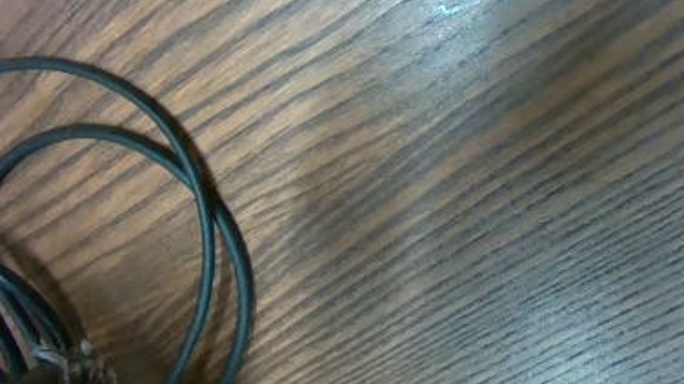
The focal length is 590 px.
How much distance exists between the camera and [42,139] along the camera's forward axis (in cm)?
18.1

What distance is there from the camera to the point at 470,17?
0.133 meters

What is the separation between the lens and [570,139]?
13.5 cm

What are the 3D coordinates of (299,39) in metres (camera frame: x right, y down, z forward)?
(-0.010, -0.038, 0.148)

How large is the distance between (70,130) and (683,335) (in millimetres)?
176

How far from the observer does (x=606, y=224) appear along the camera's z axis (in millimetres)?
139

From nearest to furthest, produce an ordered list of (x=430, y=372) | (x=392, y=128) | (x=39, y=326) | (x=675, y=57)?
(x=675, y=57)
(x=392, y=128)
(x=430, y=372)
(x=39, y=326)

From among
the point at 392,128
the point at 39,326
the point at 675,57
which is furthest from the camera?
the point at 39,326

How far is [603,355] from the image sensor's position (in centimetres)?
15.0

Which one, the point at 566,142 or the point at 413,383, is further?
the point at 413,383

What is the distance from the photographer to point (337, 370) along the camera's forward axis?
0.584 ft

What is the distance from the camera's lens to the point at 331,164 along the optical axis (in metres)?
0.157

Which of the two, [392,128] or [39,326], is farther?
[39,326]

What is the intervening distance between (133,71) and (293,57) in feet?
0.155

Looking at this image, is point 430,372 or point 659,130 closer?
point 659,130

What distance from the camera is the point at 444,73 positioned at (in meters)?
0.139

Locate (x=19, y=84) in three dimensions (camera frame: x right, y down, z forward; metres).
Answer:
(-0.093, -0.031, 0.180)

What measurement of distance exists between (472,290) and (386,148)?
0.145ft

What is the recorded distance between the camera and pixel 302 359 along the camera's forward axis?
181 mm

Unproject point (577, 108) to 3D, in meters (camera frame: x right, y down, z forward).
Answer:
(0.055, -0.019, 0.132)

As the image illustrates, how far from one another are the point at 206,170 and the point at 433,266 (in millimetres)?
68

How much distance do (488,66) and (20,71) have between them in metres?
0.133

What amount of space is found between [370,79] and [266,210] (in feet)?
0.158
